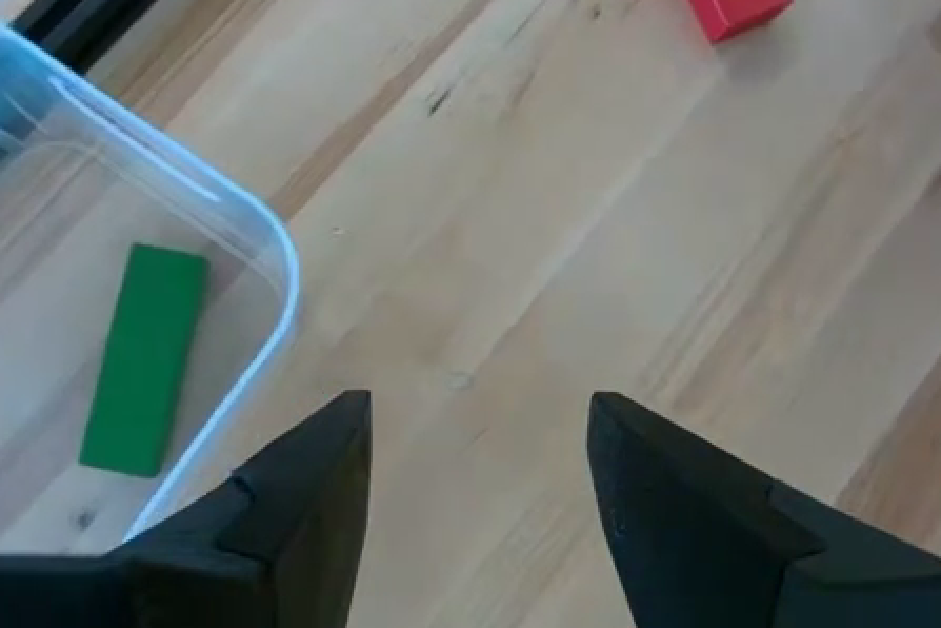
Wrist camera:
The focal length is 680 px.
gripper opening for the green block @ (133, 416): 1.0 in.
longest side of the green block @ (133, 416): 3.0 in.
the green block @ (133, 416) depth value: 9.1 in.
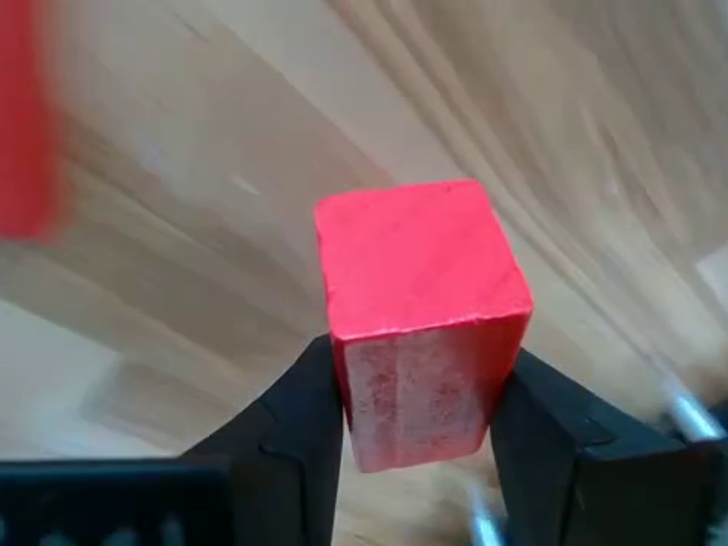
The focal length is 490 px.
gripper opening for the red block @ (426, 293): 1.1 in.
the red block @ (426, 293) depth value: 2.8 in.
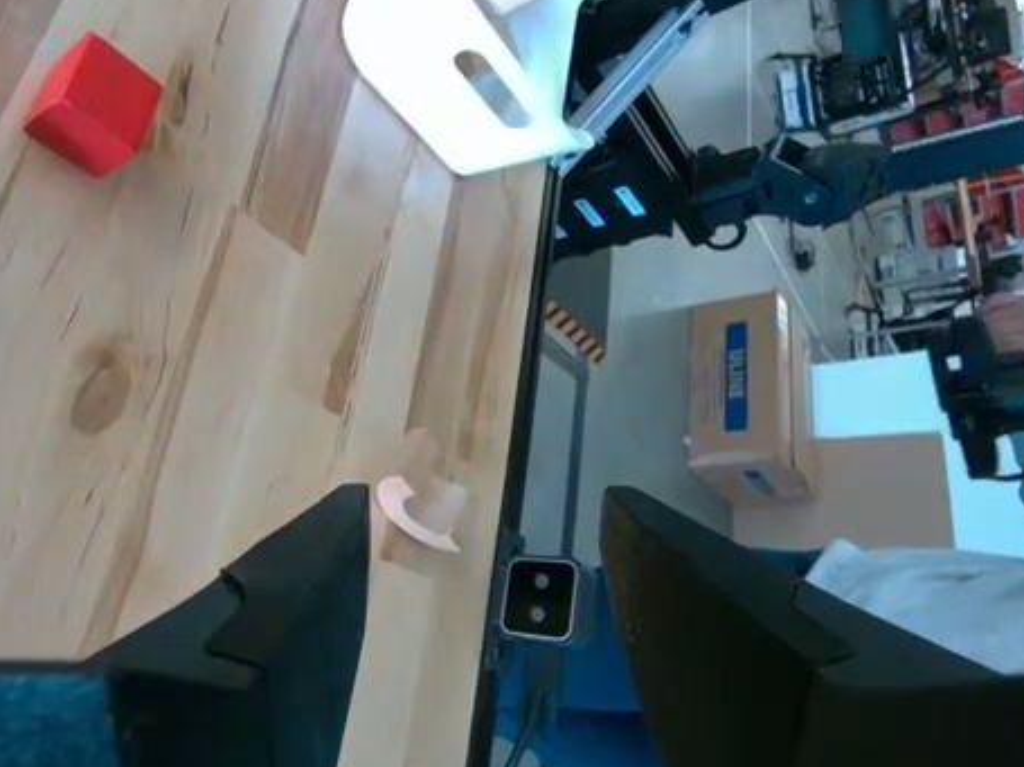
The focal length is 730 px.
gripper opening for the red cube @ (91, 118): 1.5 in.
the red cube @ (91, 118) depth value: 9.5 in.
